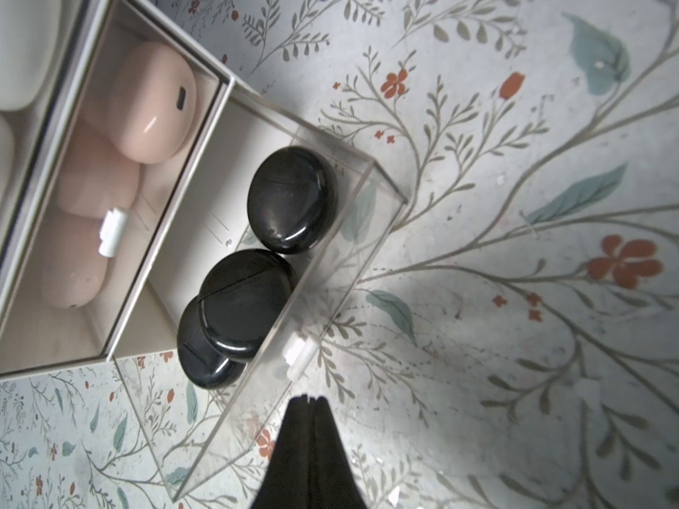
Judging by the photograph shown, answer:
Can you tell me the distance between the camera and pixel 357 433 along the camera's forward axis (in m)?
0.129

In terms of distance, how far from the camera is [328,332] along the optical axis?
0.141 m

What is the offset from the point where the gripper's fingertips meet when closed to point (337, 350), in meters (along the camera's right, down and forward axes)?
(0.007, -0.006, 0.042)

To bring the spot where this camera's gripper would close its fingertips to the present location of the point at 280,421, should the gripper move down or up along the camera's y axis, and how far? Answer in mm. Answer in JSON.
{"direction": "down", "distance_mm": 32}

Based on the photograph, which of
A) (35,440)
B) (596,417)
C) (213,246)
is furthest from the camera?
(35,440)

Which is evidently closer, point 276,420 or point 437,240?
point 437,240

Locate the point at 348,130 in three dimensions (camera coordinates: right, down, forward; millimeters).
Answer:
(4, -60, 148)

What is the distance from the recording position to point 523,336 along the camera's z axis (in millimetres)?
107

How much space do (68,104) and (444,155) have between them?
0.138m

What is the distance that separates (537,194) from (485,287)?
3.6 centimetres

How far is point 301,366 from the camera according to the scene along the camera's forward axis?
0.138 m

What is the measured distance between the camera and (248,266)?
131 millimetres

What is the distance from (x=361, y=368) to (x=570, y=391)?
0.072 metres

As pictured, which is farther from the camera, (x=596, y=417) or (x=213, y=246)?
(x=213, y=246)

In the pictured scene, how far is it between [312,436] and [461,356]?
0.067m

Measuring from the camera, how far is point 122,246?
0.453 ft

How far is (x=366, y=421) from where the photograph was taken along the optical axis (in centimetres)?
12.8

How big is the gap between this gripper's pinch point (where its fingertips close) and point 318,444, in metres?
0.024

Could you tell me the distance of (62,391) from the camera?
0.268 metres

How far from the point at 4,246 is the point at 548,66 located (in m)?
0.205

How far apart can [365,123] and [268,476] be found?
5.42 inches

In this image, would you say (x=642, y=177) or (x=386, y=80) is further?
(x=386, y=80)

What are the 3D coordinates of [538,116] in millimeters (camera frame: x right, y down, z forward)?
(72, -47, 112)

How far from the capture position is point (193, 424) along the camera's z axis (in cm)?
17.7

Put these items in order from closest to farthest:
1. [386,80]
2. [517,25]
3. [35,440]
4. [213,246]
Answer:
1. [517,25]
2. [386,80]
3. [213,246]
4. [35,440]

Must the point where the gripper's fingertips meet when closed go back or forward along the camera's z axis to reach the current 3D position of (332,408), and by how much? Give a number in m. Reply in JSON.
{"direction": "forward", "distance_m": 0.040}

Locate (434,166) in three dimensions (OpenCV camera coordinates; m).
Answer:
(0.040, -0.035, 0.127)
